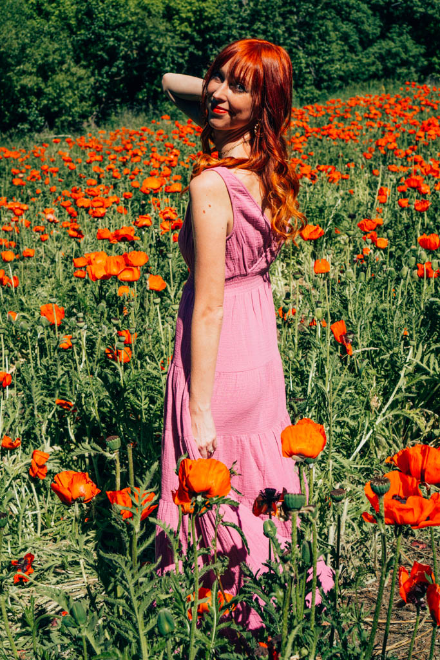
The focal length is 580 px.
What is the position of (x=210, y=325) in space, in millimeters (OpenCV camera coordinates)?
(-24, -10, 1422)

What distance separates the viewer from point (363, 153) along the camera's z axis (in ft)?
18.8

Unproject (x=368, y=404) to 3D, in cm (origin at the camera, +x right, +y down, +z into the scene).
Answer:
(67, 33, 259)

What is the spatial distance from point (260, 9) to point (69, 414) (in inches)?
720

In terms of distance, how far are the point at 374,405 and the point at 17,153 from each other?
225 inches

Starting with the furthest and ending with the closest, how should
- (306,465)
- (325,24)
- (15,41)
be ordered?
(325,24) → (15,41) → (306,465)

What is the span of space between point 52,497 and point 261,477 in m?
1.14

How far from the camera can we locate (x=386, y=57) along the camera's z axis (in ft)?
64.1

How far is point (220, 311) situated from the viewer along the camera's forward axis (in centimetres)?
143

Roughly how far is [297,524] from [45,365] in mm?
1485

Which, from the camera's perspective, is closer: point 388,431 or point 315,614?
point 315,614

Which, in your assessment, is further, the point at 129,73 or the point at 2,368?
the point at 129,73

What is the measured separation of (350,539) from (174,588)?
110 centimetres

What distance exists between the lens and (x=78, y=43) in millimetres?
18500

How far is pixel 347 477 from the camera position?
2.31 meters

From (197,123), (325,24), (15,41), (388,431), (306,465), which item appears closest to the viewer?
(306,465)

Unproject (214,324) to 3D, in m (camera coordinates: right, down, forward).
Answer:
(-0.01, -0.01, 1.42)

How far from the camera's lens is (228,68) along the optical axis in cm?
140

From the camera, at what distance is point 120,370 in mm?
2135

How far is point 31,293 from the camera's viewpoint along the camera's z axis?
3.76 metres

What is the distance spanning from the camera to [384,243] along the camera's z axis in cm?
310

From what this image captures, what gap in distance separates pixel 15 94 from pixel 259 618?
16424 millimetres

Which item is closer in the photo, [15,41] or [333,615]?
[333,615]
